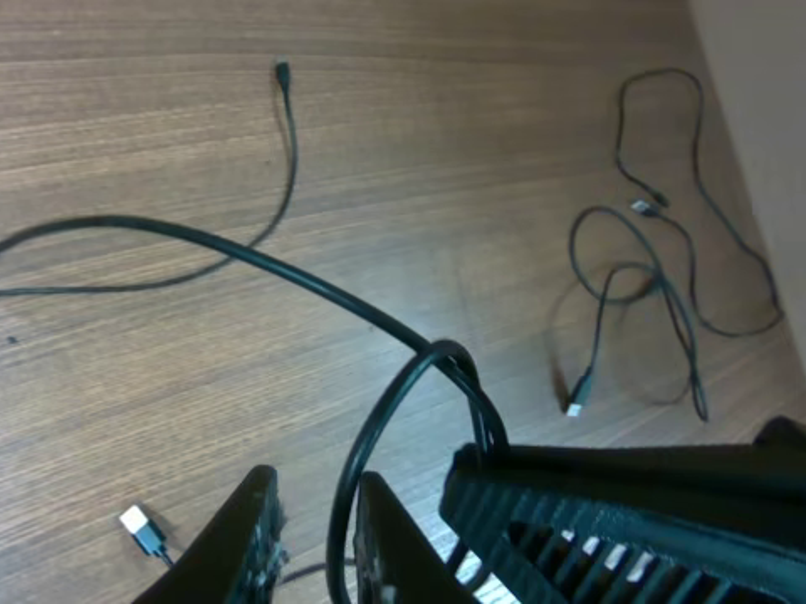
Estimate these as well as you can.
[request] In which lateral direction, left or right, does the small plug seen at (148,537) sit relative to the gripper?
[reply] left
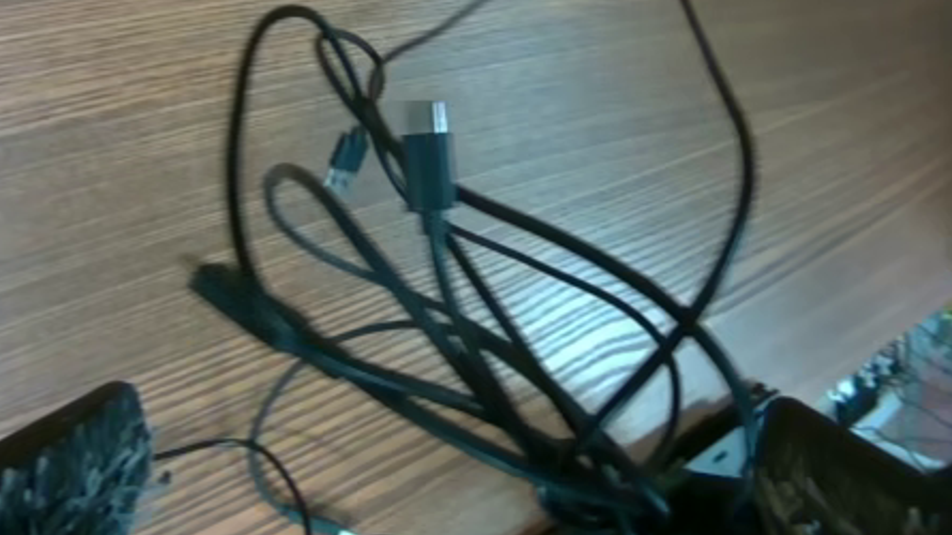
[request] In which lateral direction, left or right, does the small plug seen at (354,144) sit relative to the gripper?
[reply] left
